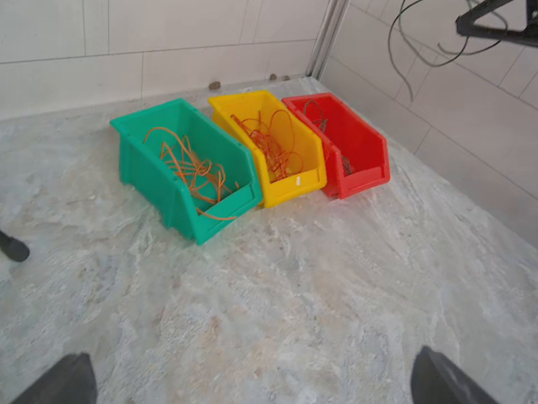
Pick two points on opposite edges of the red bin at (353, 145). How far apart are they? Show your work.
Actual span ≈ 18.4 cm
Edge pixels: (321, 93), (365, 189)
Span in pixels = √((365 - 321)² + (189 - 93)²) = 106 px
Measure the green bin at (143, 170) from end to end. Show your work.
Actual span ≈ 18.3 cm
Edge pixels: (133, 113), (235, 217)
Span in pixels = √((235 - 133)² + (217 - 113)²) = 146 px
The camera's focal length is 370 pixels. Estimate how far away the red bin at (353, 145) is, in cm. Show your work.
Depth = focal length · actual span / span in pixels = 370 · 18.4 / 106 = 64.2 cm
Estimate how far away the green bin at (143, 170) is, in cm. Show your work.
Depth = focal length · actual span / span in pixels = 370 · 18.3 / 146 = 46.4 cm
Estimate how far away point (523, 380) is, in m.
0.426
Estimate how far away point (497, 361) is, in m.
0.436
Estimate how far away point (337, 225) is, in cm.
53.7
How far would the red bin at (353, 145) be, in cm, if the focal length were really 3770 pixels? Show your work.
Depth = focal length · actual span / span in pixels = 3770 · 18.4 / 106 = 654.4 cm
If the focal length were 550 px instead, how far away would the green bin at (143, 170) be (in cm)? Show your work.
Depth = focal length · actual span / span in pixels = 550 · 18.3 / 146 = 68.9 cm
